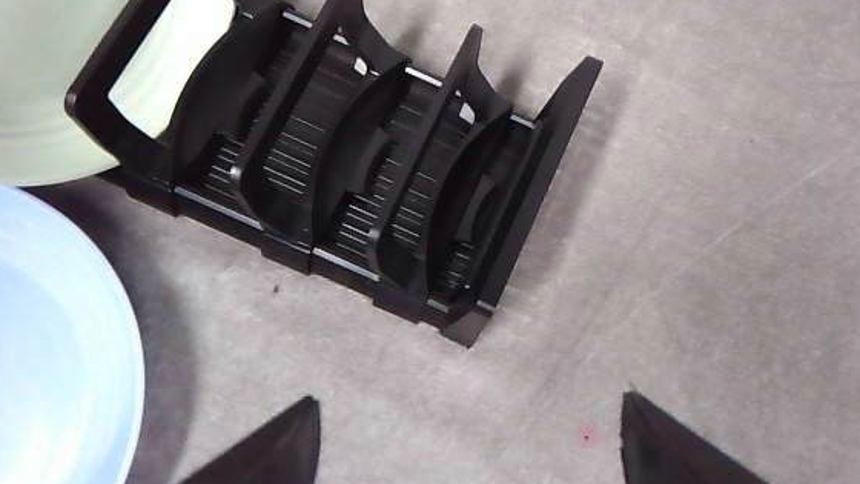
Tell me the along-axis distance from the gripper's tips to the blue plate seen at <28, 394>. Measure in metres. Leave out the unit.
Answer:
0.149
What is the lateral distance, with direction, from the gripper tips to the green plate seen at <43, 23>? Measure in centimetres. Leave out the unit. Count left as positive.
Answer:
18.6
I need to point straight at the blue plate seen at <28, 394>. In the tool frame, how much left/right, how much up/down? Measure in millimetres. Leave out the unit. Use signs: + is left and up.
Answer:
188, -91
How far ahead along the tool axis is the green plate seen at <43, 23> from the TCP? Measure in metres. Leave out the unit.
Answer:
0.214
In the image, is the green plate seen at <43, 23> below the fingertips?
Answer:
no
